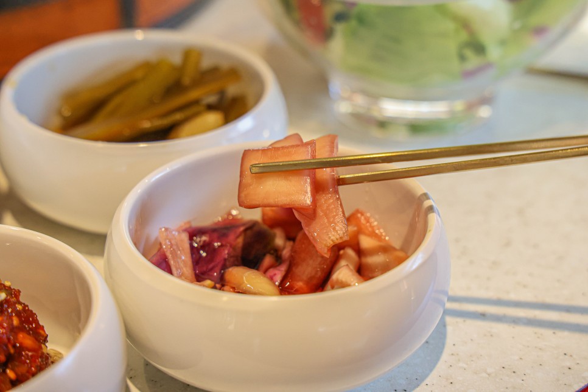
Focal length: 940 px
From this vantage point, how far off is the pickled garlic clove at (249, 281) in inches? -> 11.4 inches
how far is the pink pickled vegetable slice at (325, 204) from the pickled garlic clove at (249, 281) in real life
Answer in inches. -> 1.3 inches
Check whether the distance from the camera to the bowl rim at (209, 294) exceeds 5.8 inches. -> yep
the depth at the pink pickled vegetable slice at (325, 204) in inches? -> 11.6 inches
From this vantage point, how far off is pixel (212, 302) in inches? -> 10.1 inches
Please identify which of pixel (390, 233) and pixel (26, 1) is nearest the camera. -> pixel (390, 233)
i need the depth for pixel (511, 205)
Answer in inches. -> 15.2 inches
What's the distance between pixel (390, 233) and the bowl rim at (209, 294) in inches? -> 3.2 inches
